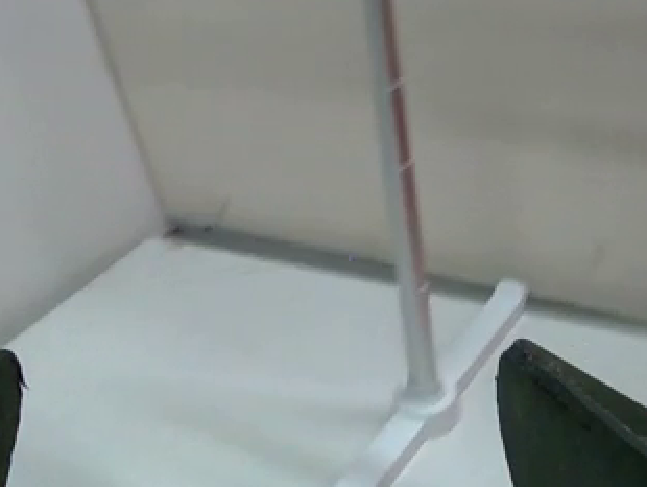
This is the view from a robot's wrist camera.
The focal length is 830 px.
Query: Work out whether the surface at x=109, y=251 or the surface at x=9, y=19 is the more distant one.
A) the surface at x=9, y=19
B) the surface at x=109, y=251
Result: B
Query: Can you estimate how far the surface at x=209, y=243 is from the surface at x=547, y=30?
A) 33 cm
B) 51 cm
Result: B
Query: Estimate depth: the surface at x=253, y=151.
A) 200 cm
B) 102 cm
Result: B
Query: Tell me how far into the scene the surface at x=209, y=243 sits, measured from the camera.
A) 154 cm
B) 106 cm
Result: B
